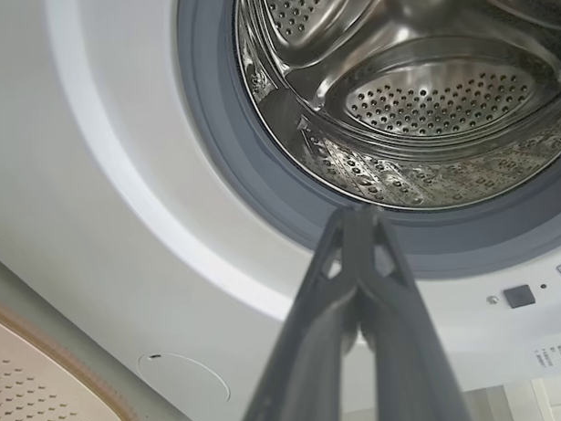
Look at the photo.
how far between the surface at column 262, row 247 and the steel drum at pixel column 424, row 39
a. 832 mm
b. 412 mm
b
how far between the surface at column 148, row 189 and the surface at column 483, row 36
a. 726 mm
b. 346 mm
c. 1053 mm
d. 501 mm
d
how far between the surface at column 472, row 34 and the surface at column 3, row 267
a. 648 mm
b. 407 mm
a
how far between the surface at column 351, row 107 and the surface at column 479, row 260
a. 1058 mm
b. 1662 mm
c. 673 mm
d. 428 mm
d
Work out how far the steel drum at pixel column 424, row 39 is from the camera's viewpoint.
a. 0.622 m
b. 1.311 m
a
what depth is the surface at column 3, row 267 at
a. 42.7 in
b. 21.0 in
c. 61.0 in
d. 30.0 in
b
